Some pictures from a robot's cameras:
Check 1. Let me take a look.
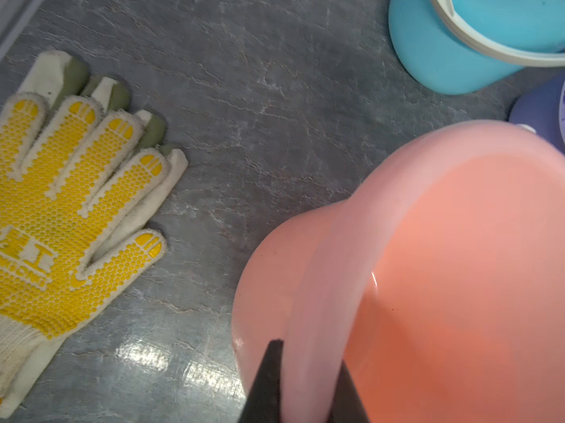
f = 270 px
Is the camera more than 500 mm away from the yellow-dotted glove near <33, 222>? No
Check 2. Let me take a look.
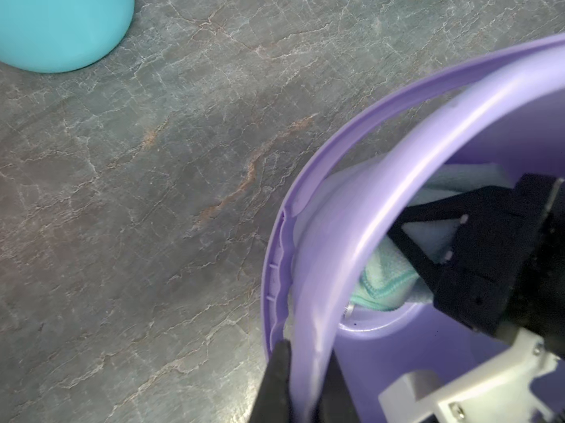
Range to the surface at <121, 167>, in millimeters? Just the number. 289
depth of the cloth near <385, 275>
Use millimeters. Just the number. 174
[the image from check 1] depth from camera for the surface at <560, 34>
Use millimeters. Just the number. 207
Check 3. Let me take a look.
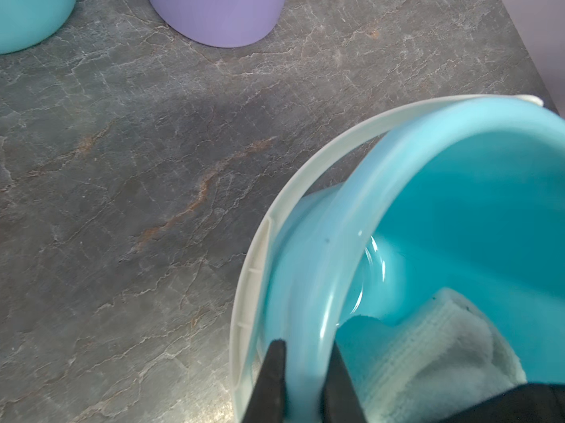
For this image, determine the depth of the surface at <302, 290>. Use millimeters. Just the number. 77
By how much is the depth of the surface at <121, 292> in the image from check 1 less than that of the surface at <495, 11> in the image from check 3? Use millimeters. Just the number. 203
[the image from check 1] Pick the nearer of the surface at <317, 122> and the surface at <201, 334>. surface at <201, 334>
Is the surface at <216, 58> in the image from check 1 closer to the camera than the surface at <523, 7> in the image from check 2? Yes
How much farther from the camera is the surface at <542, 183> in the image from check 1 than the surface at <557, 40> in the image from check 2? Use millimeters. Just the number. 49
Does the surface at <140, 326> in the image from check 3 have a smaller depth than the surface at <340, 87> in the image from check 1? Yes
